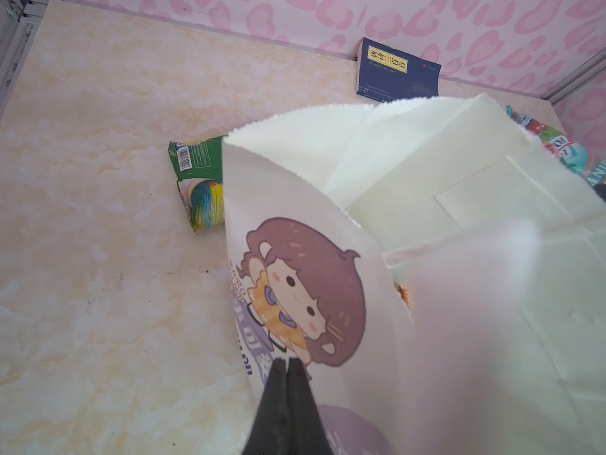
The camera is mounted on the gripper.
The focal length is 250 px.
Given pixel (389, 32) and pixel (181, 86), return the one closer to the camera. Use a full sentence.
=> Between pixel (389, 32) and pixel (181, 86), the one that comes first in depth is pixel (181, 86).
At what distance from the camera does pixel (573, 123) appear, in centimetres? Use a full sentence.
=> The range from the camera to pixel (573, 123) is 71.4 cm.
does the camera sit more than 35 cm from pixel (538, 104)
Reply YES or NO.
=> YES
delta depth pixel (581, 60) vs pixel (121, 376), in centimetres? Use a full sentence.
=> Pixel (581, 60) is farther from the camera than pixel (121, 376) by 40.4 cm.
